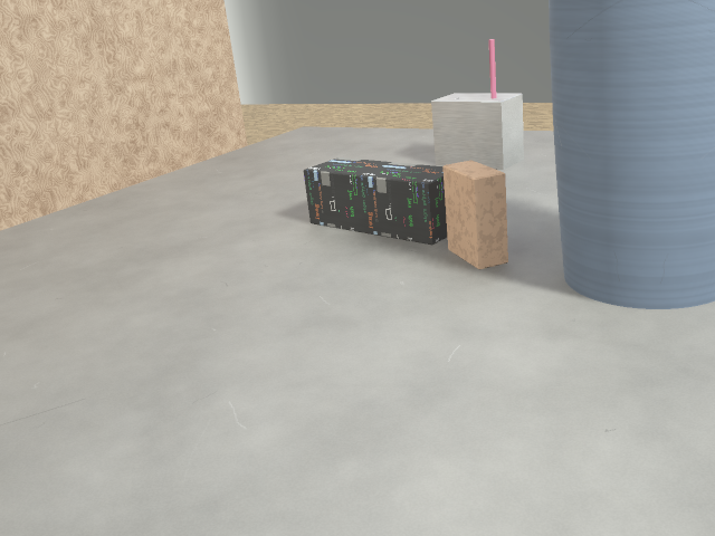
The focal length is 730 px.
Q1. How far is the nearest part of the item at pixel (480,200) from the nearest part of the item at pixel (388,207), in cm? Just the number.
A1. 1.4

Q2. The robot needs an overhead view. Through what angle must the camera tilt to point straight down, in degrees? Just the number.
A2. 69

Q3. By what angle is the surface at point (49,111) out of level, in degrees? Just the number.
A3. 90

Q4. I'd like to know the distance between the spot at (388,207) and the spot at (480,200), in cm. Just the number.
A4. 8.8

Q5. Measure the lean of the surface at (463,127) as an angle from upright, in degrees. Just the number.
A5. 0

